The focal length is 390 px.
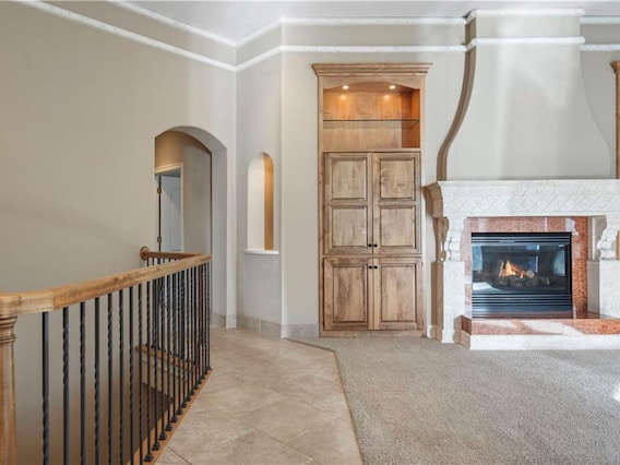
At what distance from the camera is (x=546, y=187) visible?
13.0 feet

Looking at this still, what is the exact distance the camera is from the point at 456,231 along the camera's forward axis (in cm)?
411

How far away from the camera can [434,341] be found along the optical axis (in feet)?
13.8

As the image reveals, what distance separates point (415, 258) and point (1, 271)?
12.6 feet

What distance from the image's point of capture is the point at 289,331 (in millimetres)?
4331

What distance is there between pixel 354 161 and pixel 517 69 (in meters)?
1.95

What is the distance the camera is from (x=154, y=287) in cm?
219

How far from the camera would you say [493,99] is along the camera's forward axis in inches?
166

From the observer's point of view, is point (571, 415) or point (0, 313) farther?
point (571, 415)

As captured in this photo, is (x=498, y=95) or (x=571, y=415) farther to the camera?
(x=498, y=95)

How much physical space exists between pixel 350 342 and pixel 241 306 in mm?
1430

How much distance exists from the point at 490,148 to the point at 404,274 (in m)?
1.61

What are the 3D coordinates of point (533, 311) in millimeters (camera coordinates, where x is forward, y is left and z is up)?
(4362, -2432, -864)

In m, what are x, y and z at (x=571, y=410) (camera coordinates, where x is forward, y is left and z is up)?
(2.56, -1.66, -1.14)

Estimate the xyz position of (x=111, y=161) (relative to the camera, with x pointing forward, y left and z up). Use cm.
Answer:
(383, 197, 71)

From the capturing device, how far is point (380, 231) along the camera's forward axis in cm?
434

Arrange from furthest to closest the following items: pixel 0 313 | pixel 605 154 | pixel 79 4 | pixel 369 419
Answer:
pixel 605 154
pixel 79 4
pixel 369 419
pixel 0 313

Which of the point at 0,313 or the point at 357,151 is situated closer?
the point at 0,313

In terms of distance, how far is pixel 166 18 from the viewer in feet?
13.8

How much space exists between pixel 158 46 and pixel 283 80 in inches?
54.4

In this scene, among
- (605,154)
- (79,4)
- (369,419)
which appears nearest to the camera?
(369,419)

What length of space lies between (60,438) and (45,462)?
127 inches

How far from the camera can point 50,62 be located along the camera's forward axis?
11.1ft
